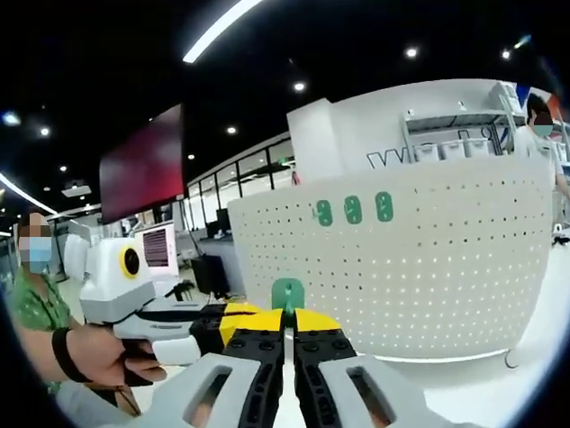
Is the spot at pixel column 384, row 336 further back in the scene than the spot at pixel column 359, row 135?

Nope.

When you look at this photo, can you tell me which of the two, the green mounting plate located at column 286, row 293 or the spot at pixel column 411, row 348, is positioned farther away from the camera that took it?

spot at pixel column 411, row 348

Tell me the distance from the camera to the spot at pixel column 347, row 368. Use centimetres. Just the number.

4.7

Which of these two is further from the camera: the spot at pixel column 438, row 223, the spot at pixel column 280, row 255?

spot at pixel column 280, row 255

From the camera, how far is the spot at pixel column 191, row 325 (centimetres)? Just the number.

10.5

